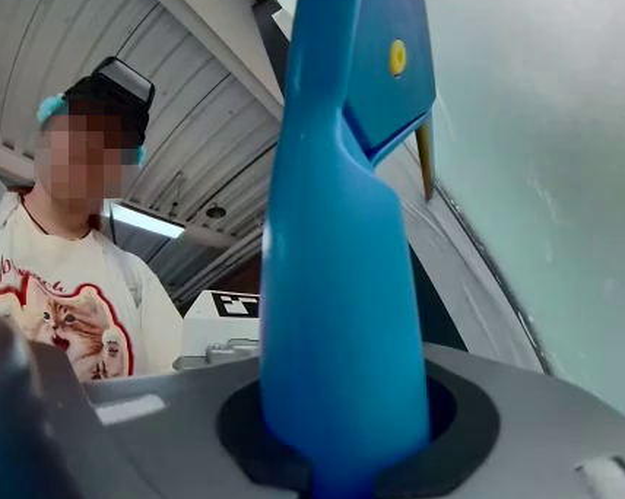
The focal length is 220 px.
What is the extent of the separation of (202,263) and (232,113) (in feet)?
8.331

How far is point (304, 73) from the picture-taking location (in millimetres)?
56

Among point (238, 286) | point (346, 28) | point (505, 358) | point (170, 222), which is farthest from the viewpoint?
point (238, 286)

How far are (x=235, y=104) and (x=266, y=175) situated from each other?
88.9 centimetres

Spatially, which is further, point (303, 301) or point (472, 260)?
point (472, 260)

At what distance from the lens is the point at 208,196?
2375mm

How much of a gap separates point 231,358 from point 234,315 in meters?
0.036

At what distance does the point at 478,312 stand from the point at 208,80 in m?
1.959

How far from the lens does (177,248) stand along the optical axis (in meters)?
2.967

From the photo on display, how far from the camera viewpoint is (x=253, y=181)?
2.393 metres

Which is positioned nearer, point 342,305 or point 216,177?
point 342,305

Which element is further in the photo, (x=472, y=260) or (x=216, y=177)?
(x=216, y=177)

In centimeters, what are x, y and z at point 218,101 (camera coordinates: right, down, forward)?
(-78.7, -110.9, 149.9)

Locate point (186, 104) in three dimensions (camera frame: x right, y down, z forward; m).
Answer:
(-1.020, -1.053, 1.436)

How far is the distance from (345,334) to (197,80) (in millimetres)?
1946

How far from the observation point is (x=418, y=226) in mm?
186

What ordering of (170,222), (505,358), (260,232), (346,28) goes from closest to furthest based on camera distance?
(346,28)
(505,358)
(170,222)
(260,232)

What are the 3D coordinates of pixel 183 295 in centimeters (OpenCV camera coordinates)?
(-207.5, 74.4, 345.1)

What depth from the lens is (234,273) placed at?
3.289m

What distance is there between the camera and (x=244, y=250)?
2.880 m

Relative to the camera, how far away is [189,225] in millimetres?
2608

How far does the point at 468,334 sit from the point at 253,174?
7.997 feet

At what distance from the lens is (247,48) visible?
39.64 inches
